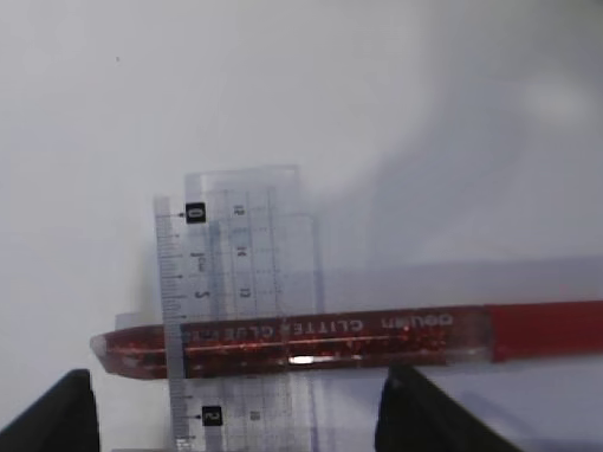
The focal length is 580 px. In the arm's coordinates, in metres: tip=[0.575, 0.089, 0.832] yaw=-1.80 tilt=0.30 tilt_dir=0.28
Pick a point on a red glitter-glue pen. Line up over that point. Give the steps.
Red glitter-glue pen: pixel (356, 337)
Spot straight below the gripper: (247, 348)
Offset right in the picture ≈ 0.026 m
Offset up in the picture ≈ 0.003 m
Picture right, in the arm's axes = (cos(yaw), sin(yaw)) = (cos(-1.80), sin(-1.80)) = (-0.227, -0.974)
Picture up, in the arm's axes = (-sin(yaw), cos(yaw)) = (0.974, -0.227)
Move = offset right · picture right + offset up · picture up = 0.026 · (-0.227, -0.974) + 0.003 · (0.974, -0.227) = (-0.003, -0.026) m
New position = tip + move = (0.575, 0.089) + (-0.003, -0.026) = (0.572, 0.063) m
Length of the move = √((-0.003)² + (-0.026)²) = 0.026 m
Already lined up (within 0.02 m)? 0.026 ≥ 0.02, so no
